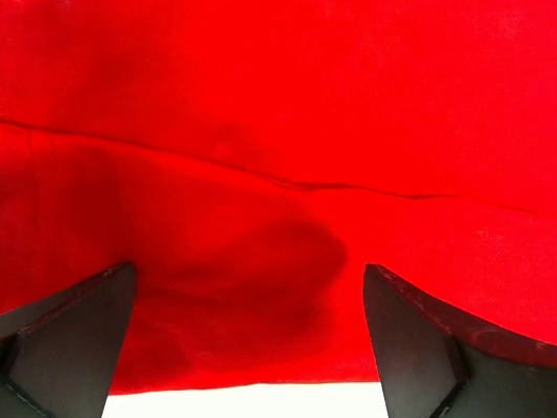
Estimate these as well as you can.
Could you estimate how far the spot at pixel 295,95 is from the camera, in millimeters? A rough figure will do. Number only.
139
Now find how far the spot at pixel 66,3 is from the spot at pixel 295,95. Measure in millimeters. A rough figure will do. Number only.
72
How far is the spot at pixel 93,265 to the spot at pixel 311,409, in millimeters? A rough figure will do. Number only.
139
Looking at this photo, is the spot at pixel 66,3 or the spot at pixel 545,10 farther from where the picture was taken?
spot at pixel 545,10
